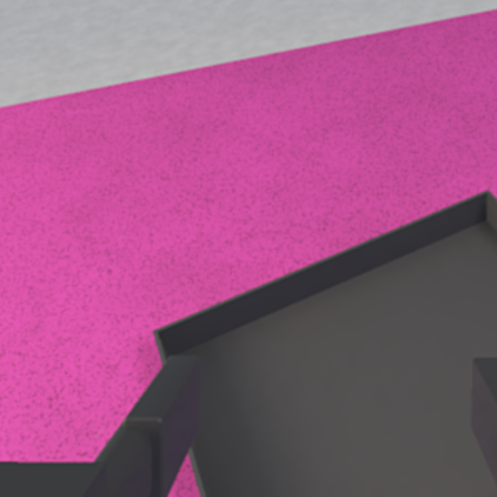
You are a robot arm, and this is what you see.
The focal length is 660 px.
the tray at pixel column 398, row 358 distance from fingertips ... 0.21 m
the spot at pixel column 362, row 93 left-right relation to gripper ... Right
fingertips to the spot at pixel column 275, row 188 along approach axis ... 0.33 m
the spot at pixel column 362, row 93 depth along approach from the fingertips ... 0.42 m
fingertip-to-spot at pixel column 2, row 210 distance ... 0.43 m
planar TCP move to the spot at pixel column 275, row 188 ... Left: 0.05 m; up: 0.02 m
